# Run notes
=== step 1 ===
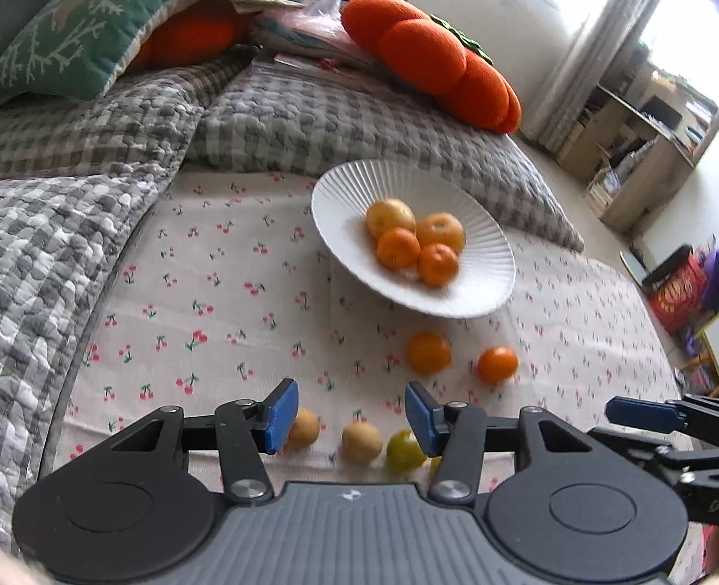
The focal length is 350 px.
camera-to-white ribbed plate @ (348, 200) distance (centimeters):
33.5
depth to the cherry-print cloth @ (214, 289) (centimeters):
26.5
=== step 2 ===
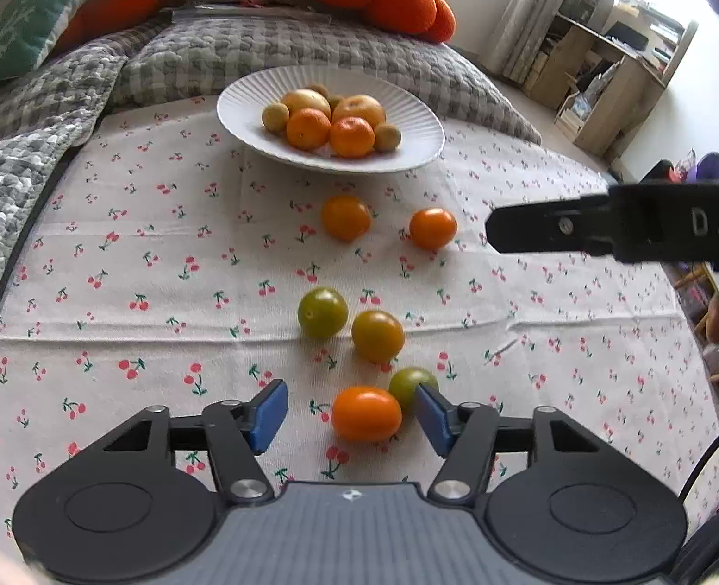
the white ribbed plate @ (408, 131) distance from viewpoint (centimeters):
31.4
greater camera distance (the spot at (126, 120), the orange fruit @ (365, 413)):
spot at (126, 120)
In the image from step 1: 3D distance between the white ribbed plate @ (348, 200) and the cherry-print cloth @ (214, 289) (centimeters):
15.6
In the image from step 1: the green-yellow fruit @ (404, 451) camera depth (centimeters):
20.7
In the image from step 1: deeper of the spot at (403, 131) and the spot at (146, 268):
spot at (403, 131)
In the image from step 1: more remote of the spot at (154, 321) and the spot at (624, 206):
spot at (624, 206)
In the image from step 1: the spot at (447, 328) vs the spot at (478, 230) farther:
spot at (478, 230)
